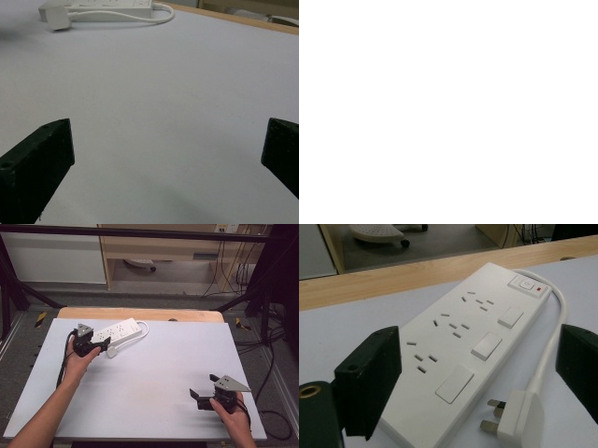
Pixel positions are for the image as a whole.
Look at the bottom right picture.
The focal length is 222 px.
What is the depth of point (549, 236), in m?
1.769
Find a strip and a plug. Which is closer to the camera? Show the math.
Strip: pixel (464, 343), depth ≈ 18.4 cm
Plug: pixel (515, 419), depth ≈ 13.1 cm
Compare the depths: 13.1 < 18.4
Answer: plug
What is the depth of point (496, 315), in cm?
21.0
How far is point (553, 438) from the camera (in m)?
0.158
